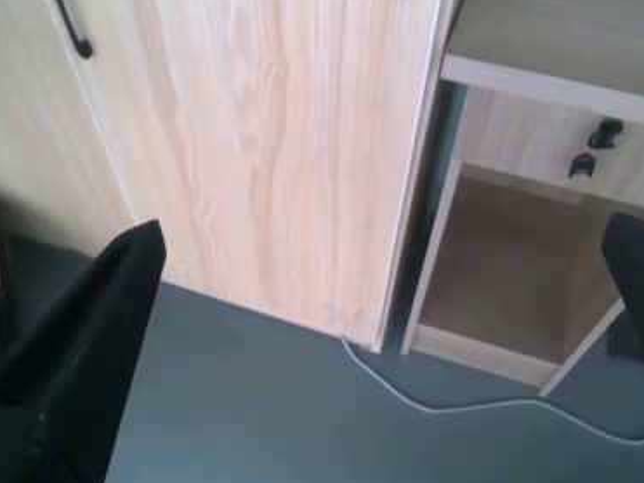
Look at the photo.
Need depth of the cabinet located at (x=276, y=112) from the camera. A rough figure will do.
26 inches
For this image, is the spot at (x=228, y=402) less than 20 inches away from the camera? Return a boolean.
False
Distance of the spot at (x=525, y=92) relative to the cabinet located at (x=276, y=112)? A rough figure will do.
11 inches
Give the depth of the spot at (x=125, y=86) relative to the camera. A rough figure will do.
28 inches
